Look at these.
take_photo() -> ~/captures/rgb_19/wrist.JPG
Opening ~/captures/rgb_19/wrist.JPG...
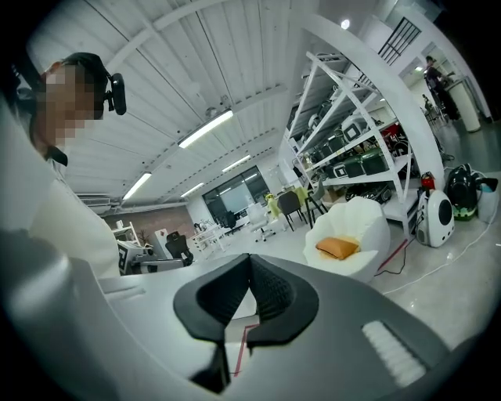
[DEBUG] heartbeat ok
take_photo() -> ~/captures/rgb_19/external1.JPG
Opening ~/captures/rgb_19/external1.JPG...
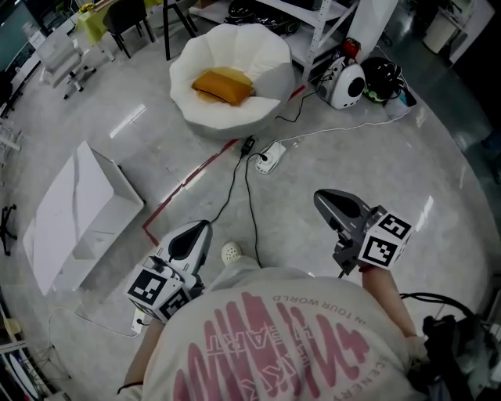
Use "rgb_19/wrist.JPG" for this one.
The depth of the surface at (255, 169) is 4.76 m.
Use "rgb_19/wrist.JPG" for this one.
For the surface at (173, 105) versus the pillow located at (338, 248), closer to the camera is the pillow located at (338, 248).
